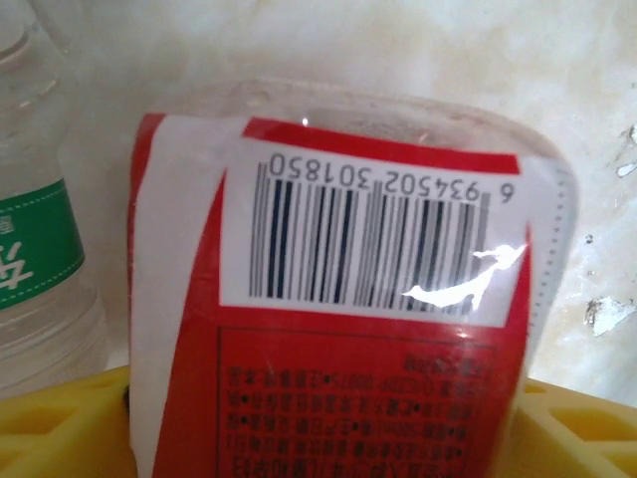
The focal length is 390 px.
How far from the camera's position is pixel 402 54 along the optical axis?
10.3cm

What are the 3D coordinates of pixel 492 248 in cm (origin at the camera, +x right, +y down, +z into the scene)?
(2.5, 0.1, 5.5)

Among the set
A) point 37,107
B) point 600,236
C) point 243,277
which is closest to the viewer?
point 243,277

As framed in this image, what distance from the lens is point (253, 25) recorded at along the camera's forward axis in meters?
0.098

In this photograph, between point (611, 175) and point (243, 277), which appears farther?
point (611, 175)

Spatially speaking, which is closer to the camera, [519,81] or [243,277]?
[243,277]

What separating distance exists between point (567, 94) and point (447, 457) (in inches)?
4.07

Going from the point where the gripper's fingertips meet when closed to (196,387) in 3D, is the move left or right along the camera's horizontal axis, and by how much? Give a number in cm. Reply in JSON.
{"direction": "left", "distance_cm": 1.8}

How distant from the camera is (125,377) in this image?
81mm

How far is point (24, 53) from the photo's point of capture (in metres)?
0.094

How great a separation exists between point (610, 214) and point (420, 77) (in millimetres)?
73

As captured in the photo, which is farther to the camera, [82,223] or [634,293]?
[634,293]

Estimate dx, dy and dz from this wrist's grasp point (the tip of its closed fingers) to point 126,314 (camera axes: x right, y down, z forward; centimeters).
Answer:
(-5.3, -1.4, 1.6)

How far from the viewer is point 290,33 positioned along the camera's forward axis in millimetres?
99

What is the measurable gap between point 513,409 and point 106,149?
107 mm

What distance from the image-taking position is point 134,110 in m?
0.099

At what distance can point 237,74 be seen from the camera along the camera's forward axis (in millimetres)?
100

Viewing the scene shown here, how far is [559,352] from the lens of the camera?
127mm

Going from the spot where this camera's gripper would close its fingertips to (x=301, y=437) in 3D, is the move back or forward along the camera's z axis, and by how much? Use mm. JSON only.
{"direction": "back", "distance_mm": 34}

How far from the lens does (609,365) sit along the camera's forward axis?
0.130 m

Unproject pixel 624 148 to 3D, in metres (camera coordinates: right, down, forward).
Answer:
(0.093, -0.028, 0.115)

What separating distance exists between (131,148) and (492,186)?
87 mm

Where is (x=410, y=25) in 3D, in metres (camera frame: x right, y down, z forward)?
(0.026, -0.057, 0.102)

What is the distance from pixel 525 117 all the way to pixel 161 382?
0.370 ft

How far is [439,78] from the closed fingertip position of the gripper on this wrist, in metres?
0.086

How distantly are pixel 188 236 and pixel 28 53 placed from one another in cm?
8.0

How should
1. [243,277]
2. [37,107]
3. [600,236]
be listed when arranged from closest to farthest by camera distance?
1. [243,277]
2. [37,107]
3. [600,236]
